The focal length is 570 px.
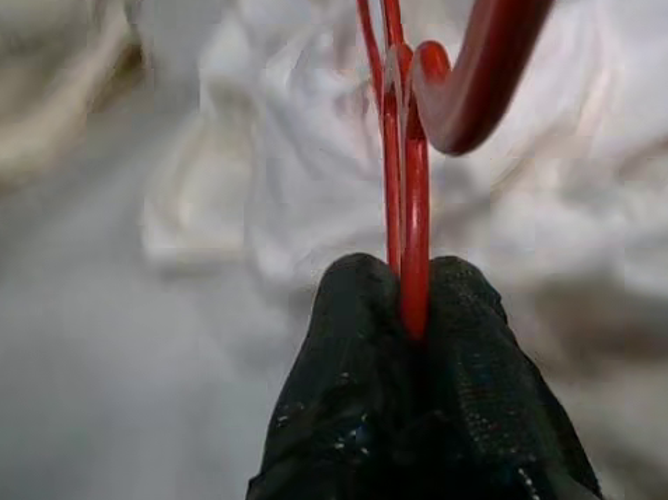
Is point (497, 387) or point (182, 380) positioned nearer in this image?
point (497, 387)

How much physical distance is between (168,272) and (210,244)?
2.6 cm

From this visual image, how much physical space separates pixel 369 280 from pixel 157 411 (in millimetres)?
198

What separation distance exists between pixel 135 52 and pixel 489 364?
0.52 m

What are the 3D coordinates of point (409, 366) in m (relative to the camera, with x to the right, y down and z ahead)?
(0.009, 0.014, 0.071)

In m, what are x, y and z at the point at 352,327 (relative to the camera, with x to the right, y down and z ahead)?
(0.002, 0.009, 0.071)

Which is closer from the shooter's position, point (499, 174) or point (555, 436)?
point (555, 436)

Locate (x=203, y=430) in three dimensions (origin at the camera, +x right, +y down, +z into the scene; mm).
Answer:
(-52, 73, 234)

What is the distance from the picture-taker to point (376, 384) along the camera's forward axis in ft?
0.21

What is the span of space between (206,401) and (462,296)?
189 millimetres

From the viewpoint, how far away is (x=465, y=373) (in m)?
0.06

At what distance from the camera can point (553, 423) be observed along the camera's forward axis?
0.06 meters

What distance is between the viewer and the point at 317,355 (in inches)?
2.71

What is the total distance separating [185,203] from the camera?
339mm

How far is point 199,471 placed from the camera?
0.734ft

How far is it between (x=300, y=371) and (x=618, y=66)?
6.92 inches

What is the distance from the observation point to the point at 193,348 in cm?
26.4

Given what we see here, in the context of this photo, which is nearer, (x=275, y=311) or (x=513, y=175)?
(x=513, y=175)

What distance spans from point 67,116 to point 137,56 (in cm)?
8.3

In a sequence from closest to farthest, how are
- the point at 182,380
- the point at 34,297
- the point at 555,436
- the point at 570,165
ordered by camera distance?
the point at 555,436
the point at 570,165
the point at 182,380
the point at 34,297

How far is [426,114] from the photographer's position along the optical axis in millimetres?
66

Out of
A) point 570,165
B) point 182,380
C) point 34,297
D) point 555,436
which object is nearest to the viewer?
point 555,436

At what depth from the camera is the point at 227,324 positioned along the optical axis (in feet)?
0.87
